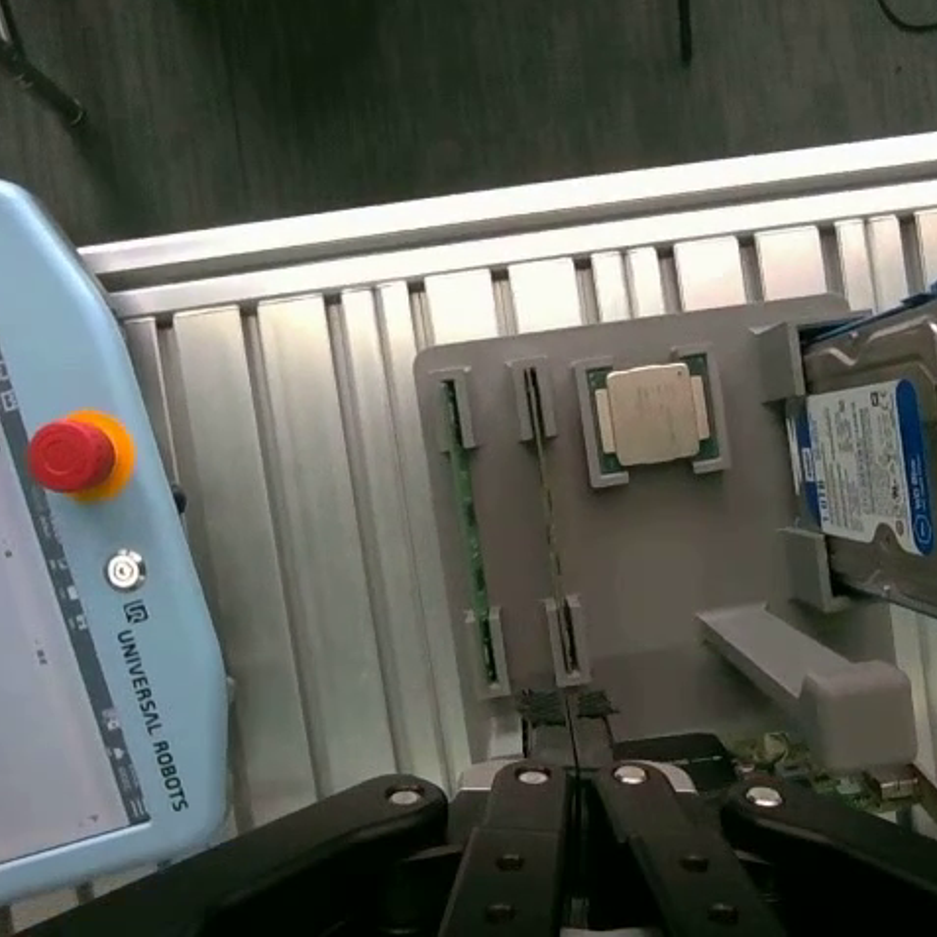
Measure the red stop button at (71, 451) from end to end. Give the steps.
True size ≈ 2.8 cm
Endpoints: (71, 419), (71, 492)
Size in the image = 492 - 419 = 73 px
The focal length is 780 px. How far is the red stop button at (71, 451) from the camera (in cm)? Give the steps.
Distance = focal length · true size / size in the image = 780 · 2.8 / 73 = 29.9 cm
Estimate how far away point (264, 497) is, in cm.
36.2
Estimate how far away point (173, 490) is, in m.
0.331
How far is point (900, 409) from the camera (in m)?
0.258
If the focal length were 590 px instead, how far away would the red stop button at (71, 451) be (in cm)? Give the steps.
Distance = focal length · true size / size in the image = 590 · 2.8 / 73 = 22.6 cm
